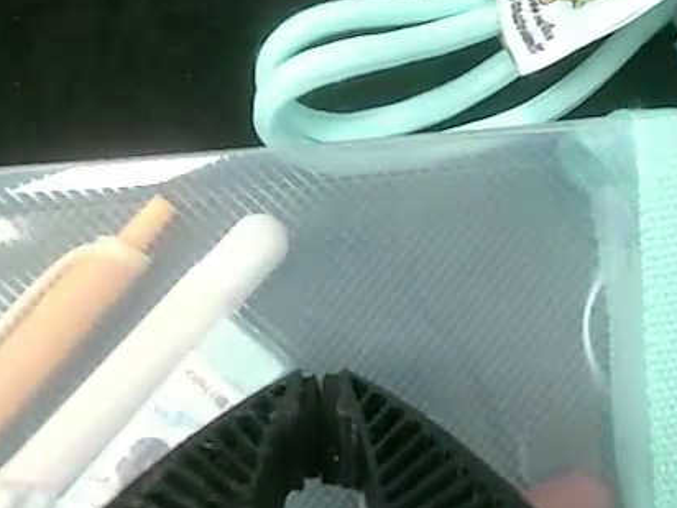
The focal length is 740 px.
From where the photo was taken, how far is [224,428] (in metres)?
0.11

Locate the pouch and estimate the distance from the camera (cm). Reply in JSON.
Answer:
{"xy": [669, 405], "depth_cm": 12.9}

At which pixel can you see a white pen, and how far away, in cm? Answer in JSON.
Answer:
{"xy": [132, 372], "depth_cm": 13.9}

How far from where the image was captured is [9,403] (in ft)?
0.46

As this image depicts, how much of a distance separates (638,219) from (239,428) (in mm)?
77

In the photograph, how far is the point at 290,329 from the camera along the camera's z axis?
143mm

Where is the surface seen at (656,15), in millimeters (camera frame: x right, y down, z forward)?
(61, -45, 143)

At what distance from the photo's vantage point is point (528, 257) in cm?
14.3

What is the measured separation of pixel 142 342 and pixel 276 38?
6.1 centimetres

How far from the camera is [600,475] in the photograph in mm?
137

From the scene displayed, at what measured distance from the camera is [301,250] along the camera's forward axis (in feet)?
0.47

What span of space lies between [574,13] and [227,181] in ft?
0.23

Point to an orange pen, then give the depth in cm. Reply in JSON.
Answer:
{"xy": [0, 388], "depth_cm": 13.9}

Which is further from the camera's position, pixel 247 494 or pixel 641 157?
pixel 641 157

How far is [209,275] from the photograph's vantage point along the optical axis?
0.465 ft

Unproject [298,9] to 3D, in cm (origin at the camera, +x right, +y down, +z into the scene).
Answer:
(-0.8, -4.9, 15.4)

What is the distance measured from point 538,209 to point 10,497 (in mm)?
112

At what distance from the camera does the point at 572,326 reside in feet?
0.46
